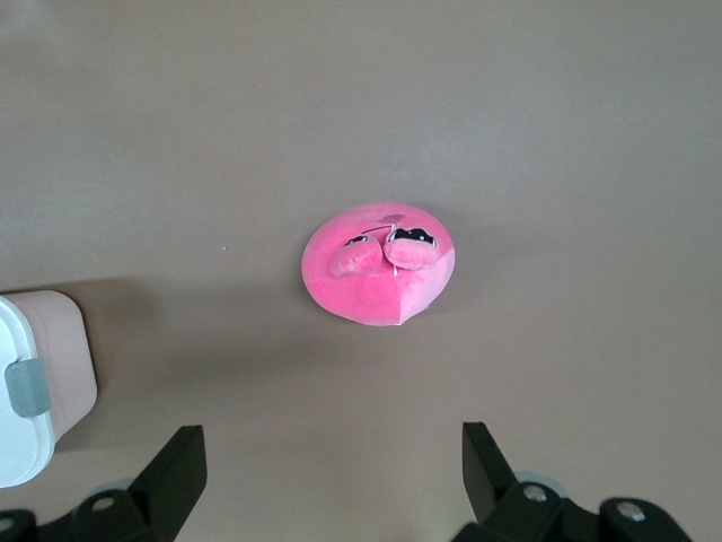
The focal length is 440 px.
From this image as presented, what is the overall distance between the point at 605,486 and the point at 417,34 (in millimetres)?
718

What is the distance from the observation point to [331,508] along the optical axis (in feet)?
2.237

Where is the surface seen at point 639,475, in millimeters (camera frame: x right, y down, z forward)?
(423, 312, 664)

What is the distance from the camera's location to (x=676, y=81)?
0.579 m

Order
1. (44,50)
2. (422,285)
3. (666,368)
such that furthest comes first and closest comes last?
(666,368) → (44,50) → (422,285)

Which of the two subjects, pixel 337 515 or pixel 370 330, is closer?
pixel 370 330

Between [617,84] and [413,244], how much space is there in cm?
39.5

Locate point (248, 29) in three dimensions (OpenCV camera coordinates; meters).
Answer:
(-0.153, -0.324, 0.578)

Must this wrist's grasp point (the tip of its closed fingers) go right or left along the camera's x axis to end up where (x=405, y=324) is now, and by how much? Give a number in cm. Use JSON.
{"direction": "right", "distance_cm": 7.2}

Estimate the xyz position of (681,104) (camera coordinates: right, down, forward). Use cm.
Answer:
(42.9, -22.7, 58.3)

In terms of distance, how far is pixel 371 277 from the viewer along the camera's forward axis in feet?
1.536

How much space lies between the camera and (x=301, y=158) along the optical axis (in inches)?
23.72

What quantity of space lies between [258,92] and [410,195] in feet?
0.818

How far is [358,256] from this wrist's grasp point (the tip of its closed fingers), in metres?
0.270

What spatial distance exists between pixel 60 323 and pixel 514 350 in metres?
0.633

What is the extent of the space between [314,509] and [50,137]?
672 millimetres

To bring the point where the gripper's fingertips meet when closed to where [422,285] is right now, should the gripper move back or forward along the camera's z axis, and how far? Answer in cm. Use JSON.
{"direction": "forward", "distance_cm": 32.4}

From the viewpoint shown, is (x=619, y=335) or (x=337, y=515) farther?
(x=337, y=515)

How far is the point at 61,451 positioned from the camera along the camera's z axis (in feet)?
2.212

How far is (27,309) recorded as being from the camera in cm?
53.1

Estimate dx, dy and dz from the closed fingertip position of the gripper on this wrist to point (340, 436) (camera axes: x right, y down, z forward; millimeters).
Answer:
(-25, 189, 499)

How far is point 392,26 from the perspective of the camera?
575mm

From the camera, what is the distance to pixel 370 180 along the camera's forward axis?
0.605 metres

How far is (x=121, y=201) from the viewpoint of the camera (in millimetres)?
616

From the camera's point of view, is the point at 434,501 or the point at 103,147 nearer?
the point at 103,147

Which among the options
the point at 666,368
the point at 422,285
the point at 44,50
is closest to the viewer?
the point at 422,285

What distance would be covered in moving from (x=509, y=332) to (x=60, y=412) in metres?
0.611
